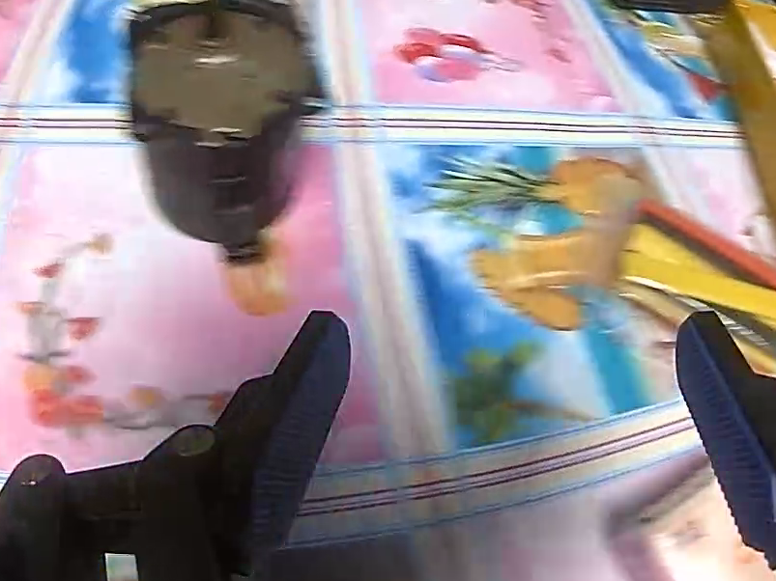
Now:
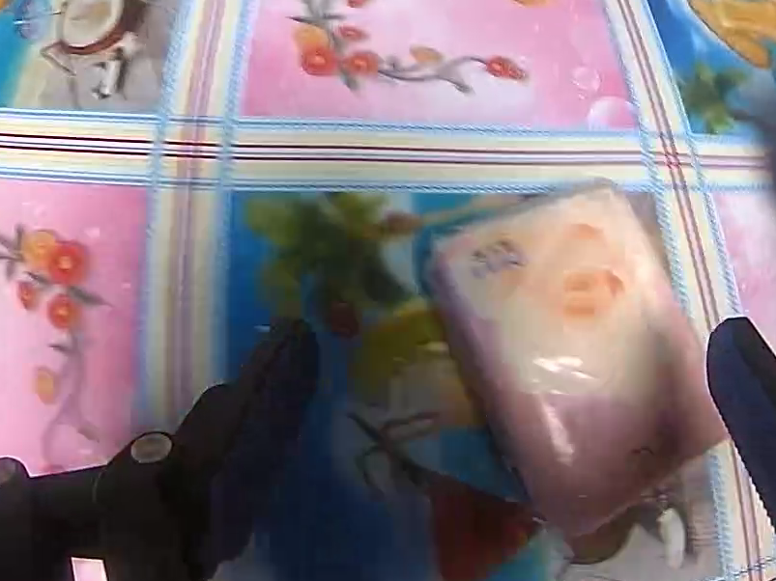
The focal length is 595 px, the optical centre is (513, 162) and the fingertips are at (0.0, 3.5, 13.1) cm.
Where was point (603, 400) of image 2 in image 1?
out of view
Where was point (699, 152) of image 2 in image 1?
[468, 472]
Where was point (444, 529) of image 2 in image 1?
out of view
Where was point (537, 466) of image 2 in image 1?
out of view
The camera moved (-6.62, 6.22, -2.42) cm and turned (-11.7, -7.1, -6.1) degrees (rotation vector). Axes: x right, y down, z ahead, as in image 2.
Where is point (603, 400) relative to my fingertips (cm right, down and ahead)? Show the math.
Match in image 1: out of view, so can't triangulate
Depth by eye: about 12.7 cm
Right of the camera: about 2.1 cm
Down from the camera: about 5.4 cm
From the fingertips = (right, down, depth) - fingertips = (2.1, 5.4, 12.7) - (0.0, 3.5, 13.1) = (2.1, 1.9, -0.4) cm
Is that point where the fingertips would close? maybe
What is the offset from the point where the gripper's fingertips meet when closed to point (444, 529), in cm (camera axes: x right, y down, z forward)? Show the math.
Match in image 1: out of view, so can't triangulate
Depth by eye: about 12.4 cm
Right of the camera: about -1.7 cm
Down from the camera: about 8.9 cm
From the fingertips = (right, down, depth) - fingertips = (-1.7, 8.9, 12.4) - (0.0, 3.5, 13.1) = (-1.7, 5.4, -0.7) cm
Is that point where the fingertips would close? no
